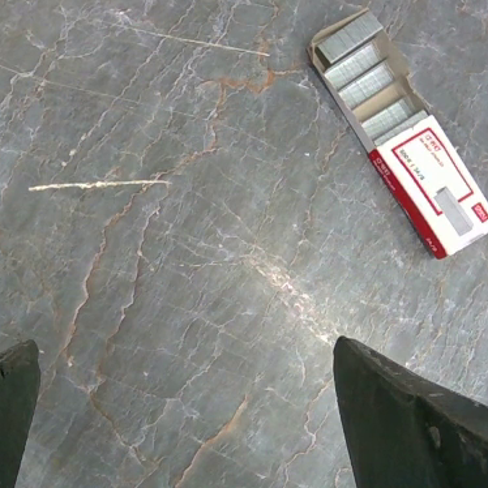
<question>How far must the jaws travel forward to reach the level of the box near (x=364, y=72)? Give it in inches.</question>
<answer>7.5 inches</answer>
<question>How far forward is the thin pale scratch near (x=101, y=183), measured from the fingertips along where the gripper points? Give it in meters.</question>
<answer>0.124 meters</answer>
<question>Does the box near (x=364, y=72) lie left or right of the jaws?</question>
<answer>right</answer>
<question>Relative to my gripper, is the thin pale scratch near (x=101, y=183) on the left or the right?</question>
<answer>left</answer>
